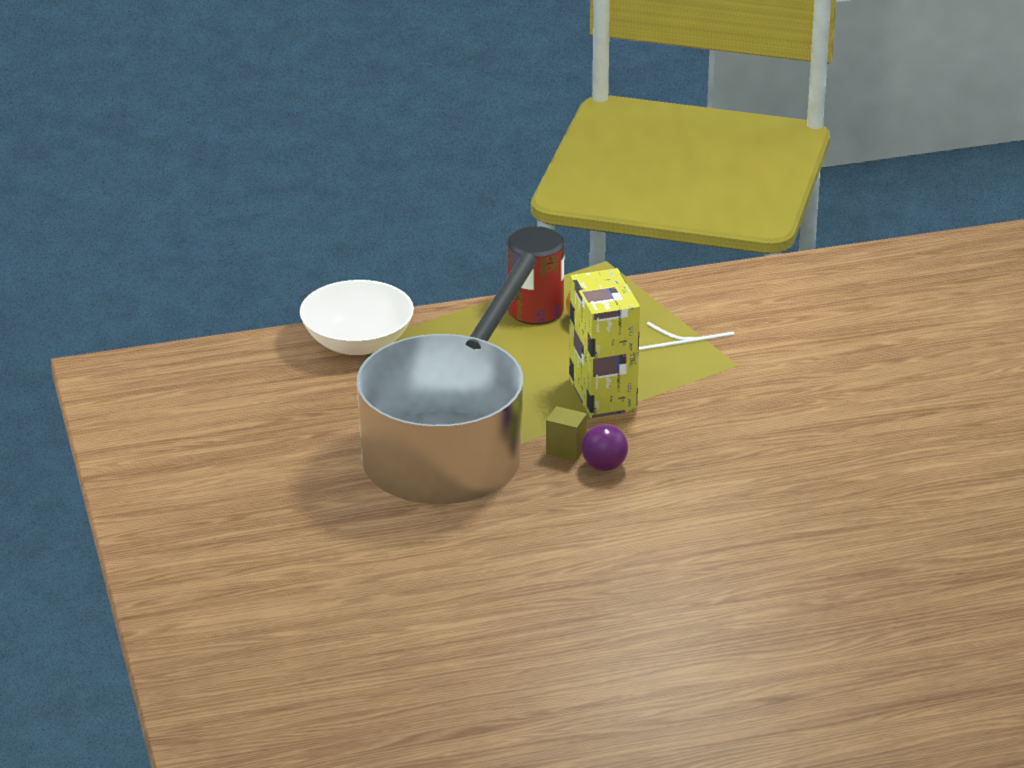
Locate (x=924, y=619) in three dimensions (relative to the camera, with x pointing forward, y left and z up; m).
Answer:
(3.341, -0.466, -0.266)

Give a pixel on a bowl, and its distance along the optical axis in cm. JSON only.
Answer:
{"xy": [356, 315], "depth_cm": 385.7}

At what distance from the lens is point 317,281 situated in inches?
217.94

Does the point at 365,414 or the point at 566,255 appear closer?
the point at 365,414

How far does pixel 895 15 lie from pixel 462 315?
6.968 ft

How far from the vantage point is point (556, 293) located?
12.595 feet

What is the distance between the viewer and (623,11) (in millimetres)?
5061

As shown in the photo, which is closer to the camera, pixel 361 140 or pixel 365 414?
pixel 365 414

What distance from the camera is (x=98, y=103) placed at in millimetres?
6119

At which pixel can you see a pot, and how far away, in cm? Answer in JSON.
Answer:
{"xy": [444, 396], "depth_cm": 367.0}

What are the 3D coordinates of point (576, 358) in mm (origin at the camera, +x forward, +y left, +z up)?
(3697, -81, 32)

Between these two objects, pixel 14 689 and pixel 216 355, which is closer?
pixel 216 355

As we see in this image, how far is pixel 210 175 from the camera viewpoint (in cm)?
586.9

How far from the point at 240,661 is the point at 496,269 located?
7.760ft

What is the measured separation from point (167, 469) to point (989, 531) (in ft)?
3.243

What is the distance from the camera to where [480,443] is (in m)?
3.490

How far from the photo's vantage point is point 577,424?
3.577 m

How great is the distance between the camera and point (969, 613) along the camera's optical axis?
3350 mm

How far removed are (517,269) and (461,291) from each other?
1804 mm
